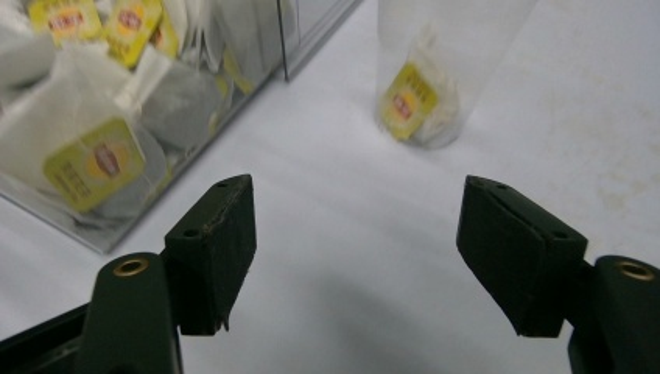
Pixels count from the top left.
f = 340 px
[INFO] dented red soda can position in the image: No dented red soda can in view
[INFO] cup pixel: (447, 64)
